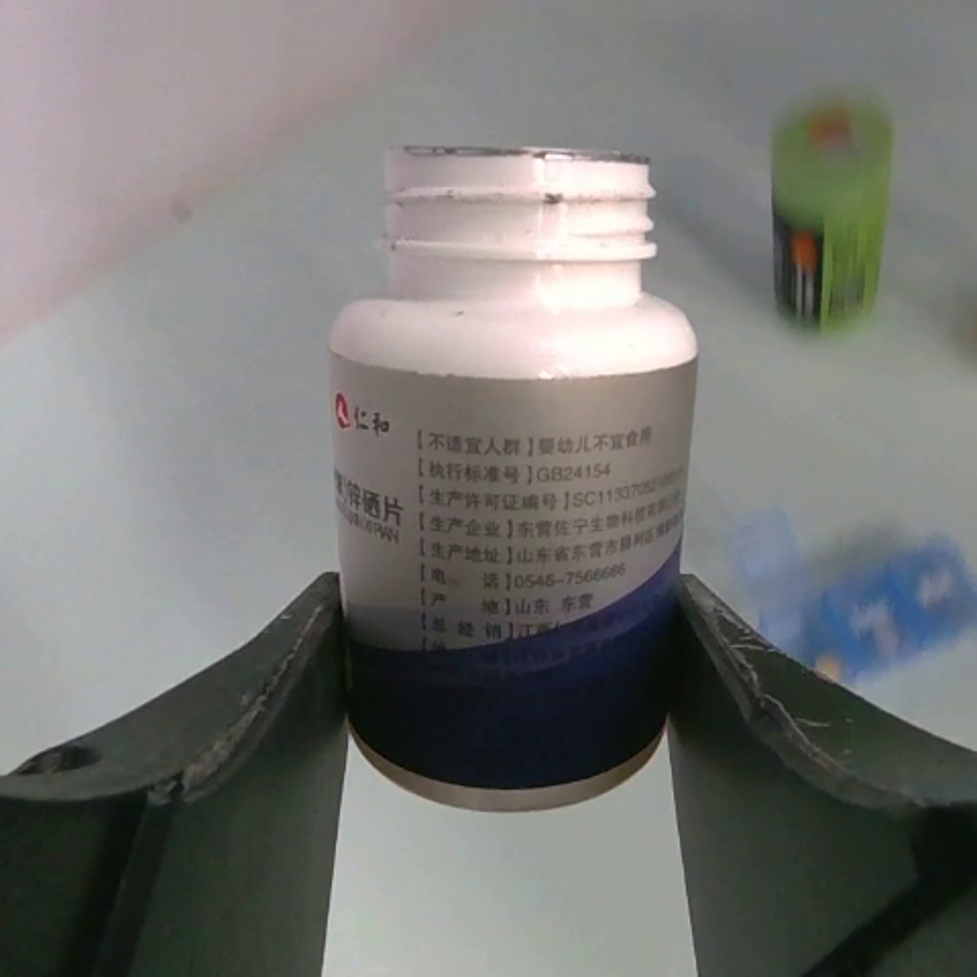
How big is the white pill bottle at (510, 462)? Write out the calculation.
Physical span: about 8.3 cm
Edge pixels: (504, 809), (517, 150)
Apparent span = sqrt((517 - 504)^2 + (809 - 150)^2) = 659 px
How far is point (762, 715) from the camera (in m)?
0.091
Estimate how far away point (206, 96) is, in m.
0.604
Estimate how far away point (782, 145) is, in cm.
38.1
